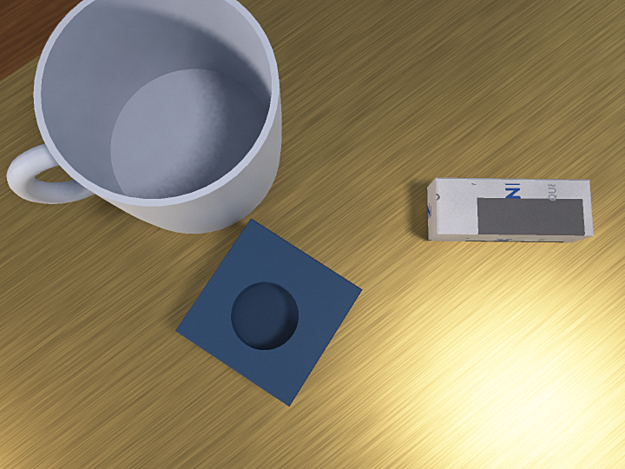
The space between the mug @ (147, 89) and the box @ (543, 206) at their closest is 3.0 in.
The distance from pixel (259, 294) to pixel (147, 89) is 4.8 in.
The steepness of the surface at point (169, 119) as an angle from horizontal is 0°.
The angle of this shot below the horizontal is 81°.
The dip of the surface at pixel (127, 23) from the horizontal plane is 89°.
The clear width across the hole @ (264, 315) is 1.2 in.
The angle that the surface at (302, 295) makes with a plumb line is 90°.
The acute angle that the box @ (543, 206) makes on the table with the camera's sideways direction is 1°.
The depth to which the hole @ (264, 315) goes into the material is 0.5 in.
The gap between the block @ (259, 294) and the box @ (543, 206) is 1.8 in.
